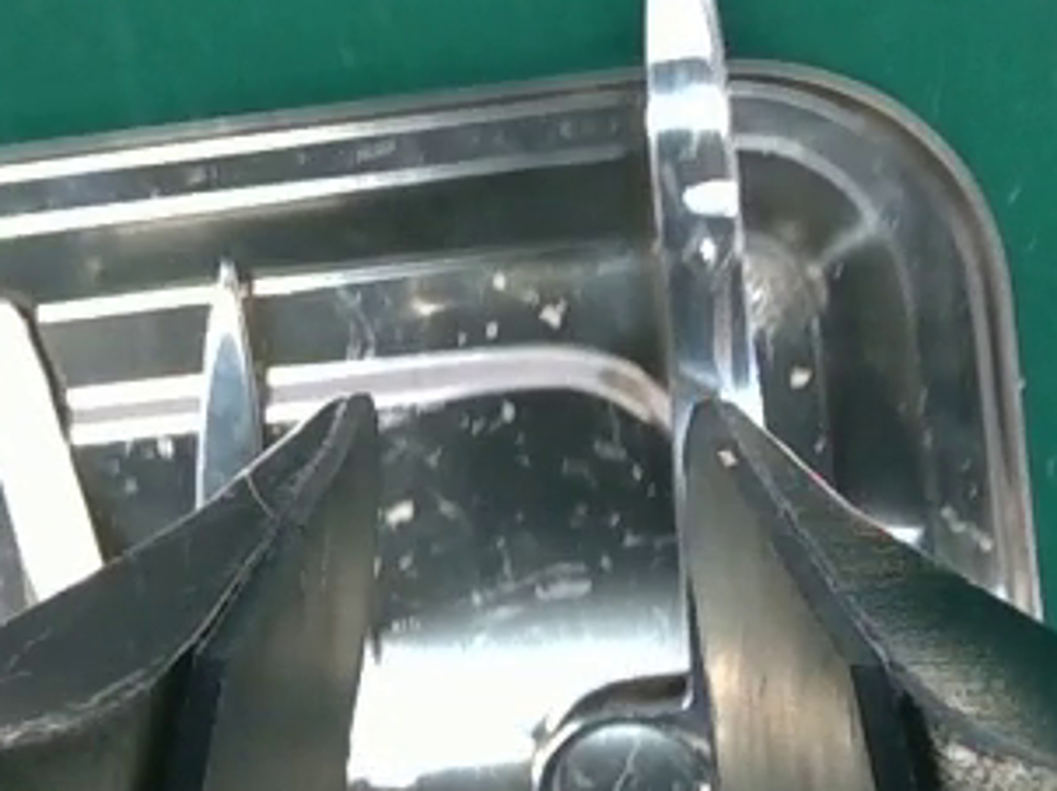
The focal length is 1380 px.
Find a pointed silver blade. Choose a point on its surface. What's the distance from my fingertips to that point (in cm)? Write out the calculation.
Where the fingertips would meet: at (529, 436), depth ≈ 14.9 cm
Pointed silver blade: at (680, 92), depth ≈ 17.8 cm
Ahead = object depth - fingertip depth = 17.8 - 14.9 = 2.9 cm
Right of the fingertips ≈ 1.9 cm
Down from the fingertips ≈ -4.1 cm
Total distance = √(ahead² + right² + down²) = √(2.9² + 1.9² + (-4.1)²) = 5.4 cm
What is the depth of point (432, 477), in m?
0.188
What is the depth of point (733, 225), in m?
0.179
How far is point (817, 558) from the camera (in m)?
0.098
